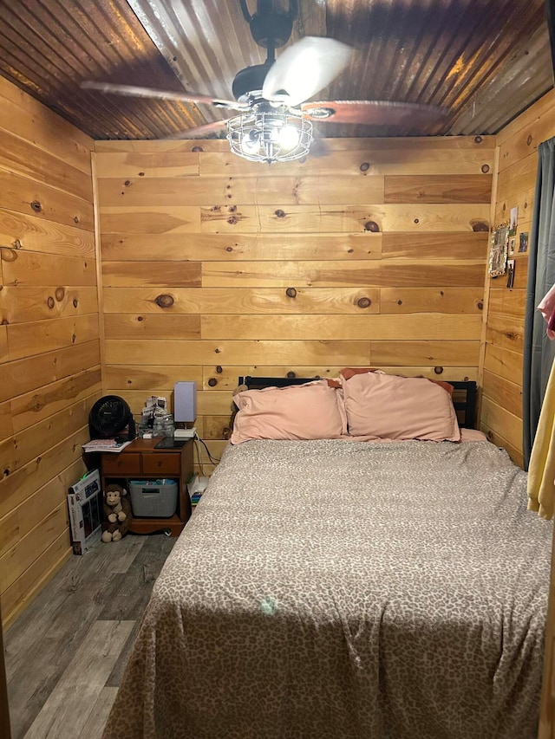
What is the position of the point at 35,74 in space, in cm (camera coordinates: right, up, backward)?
(-104, 127, -226)

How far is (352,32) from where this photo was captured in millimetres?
1861

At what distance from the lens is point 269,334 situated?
3.40 m

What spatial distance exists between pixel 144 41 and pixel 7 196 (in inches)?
36.9

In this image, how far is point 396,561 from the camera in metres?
1.70

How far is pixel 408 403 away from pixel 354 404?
31 centimetres

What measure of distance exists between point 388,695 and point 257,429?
66.0 inches

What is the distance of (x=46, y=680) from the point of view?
2029mm

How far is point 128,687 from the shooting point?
60.9 inches

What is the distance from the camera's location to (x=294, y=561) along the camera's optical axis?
5.55ft

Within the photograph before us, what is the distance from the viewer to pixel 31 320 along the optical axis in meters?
2.56

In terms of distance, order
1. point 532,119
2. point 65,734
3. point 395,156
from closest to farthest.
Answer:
point 65,734 → point 532,119 → point 395,156

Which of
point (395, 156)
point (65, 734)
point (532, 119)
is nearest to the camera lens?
point (65, 734)

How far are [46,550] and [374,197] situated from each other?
9.03 feet

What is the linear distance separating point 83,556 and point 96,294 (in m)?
1.60

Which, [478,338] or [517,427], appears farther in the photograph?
[478,338]

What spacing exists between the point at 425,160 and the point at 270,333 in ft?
4.68

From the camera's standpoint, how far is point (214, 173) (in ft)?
10.8

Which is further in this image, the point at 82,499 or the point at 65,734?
the point at 82,499

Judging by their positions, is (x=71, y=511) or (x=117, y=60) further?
(x=71, y=511)

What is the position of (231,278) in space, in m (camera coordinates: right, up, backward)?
(-0.29, 0.59, -3.37)

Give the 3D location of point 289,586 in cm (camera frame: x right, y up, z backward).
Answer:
(4, -66, -158)

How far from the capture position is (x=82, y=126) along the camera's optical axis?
301cm
